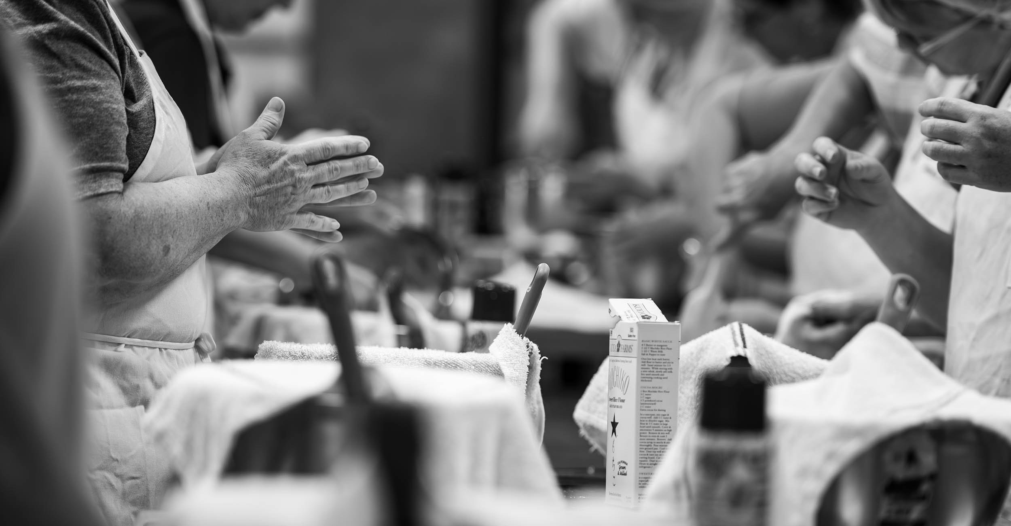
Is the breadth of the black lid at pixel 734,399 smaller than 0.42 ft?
Yes.
